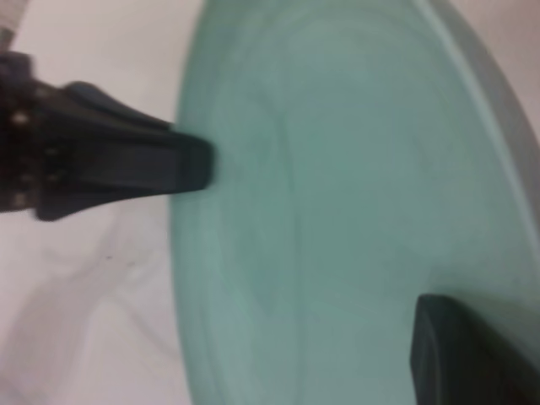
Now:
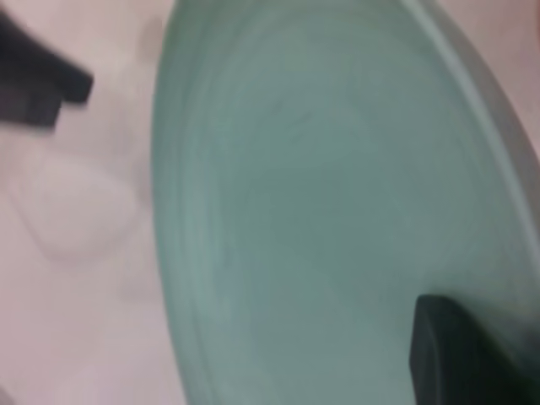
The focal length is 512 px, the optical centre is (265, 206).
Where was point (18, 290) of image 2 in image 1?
[124, 357]
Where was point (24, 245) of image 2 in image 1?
[124, 313]
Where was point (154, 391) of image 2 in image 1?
out of view
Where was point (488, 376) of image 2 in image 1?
on the gripper
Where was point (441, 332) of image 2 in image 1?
on the gripper
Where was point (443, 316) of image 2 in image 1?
on the gripper
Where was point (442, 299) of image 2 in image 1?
on the gripper
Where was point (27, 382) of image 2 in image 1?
out of view
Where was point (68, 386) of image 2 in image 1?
out of view
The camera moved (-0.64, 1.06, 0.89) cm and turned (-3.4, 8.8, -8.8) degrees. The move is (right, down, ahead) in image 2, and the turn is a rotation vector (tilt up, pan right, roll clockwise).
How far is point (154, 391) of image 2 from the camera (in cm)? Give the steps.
Match in image 1: out of view, so can't triangulate
Estimated depth: about 33.2 cm
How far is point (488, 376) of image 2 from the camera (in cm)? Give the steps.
Match in image 1: it moves with the camera, so can't triangulate
Estimated depth: about 9.0 cm
